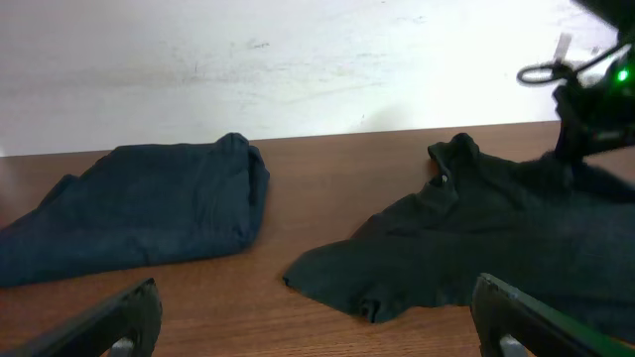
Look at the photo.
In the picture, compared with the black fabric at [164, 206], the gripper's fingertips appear lower.
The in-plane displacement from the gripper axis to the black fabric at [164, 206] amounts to 7 in left and 5 in down.
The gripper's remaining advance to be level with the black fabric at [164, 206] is 10 in.
